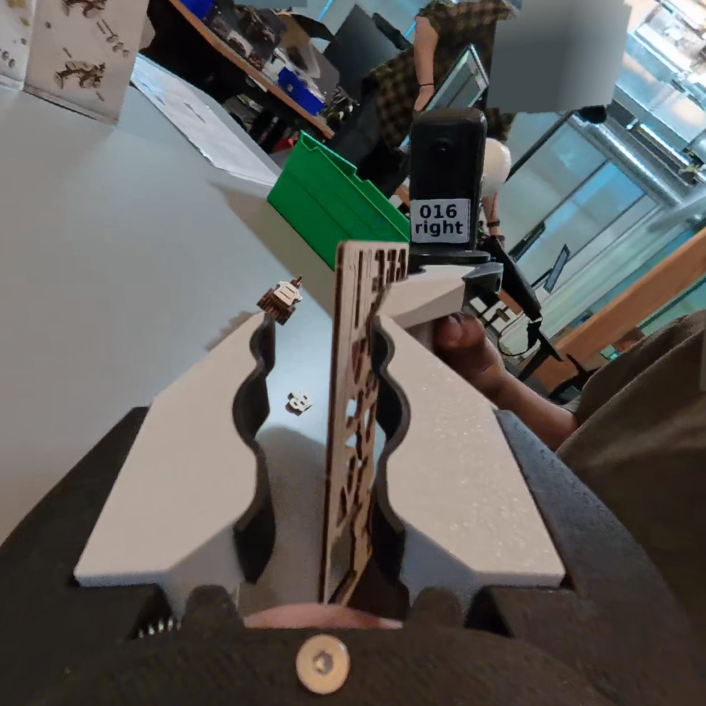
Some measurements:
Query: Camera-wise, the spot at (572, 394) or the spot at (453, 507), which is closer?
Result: The spot at (453, 507), by the look of it.
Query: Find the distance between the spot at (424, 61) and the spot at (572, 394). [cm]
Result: The distance is about 168.7 cm.
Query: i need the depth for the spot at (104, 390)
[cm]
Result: Its depth is about 20.2 cm.
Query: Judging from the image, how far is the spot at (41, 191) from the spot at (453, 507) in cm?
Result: Somewhere around 32.3 cm.
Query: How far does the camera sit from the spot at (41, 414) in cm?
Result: Around 17.2 cm.
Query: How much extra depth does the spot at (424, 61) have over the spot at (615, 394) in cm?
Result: 160.6 cm farther.
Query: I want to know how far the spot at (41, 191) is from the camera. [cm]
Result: Its depth is about 27.6 cm.
